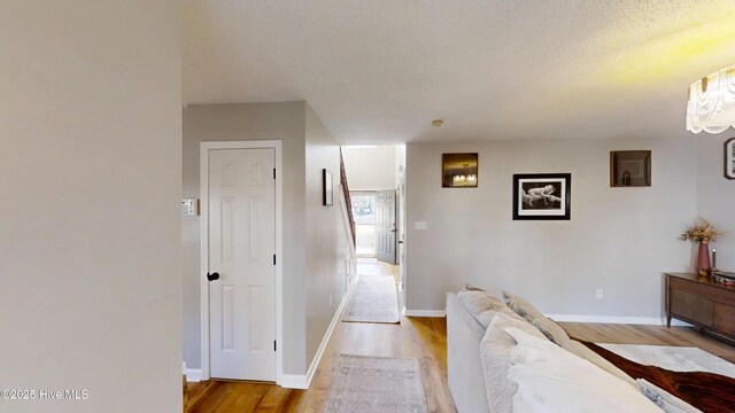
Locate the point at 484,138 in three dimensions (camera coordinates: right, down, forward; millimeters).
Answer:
(1487, -872, 3609)

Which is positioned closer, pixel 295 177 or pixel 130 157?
pixel 130 157

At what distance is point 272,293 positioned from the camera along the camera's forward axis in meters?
2.34

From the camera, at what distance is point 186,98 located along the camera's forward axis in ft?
7.34

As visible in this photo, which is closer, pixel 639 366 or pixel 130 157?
pixel 130 157

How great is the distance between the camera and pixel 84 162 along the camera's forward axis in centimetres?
77

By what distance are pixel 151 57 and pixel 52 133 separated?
0.43 m

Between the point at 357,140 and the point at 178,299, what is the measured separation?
2.94 m

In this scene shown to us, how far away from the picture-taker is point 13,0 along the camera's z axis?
2.05 feet

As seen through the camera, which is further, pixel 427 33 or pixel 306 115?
pixel 306 115

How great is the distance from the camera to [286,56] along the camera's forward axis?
1678mm

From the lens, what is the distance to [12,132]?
2.05 ft

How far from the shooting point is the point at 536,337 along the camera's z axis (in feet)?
3.73

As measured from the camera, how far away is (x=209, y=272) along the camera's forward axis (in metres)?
2.38

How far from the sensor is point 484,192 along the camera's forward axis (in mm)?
3779

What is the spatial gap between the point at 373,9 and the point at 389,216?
6.30 m

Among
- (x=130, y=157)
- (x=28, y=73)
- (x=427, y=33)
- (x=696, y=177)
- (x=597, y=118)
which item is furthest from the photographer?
(x=696, y=177)

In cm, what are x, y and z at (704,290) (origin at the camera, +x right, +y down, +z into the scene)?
(344, 86, 289)

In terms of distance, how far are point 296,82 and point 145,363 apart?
176 centimetres

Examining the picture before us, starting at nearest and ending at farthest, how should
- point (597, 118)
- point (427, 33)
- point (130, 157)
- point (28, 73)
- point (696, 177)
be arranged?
point (28, 73)
point (130, 157)
point (427, 33)
point (597, 118)
point (696, 177)

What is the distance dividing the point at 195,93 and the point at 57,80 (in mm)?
1637

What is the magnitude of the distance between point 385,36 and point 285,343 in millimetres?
2302

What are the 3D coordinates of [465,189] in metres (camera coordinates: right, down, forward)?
(1.32, -0.22, 3.81)
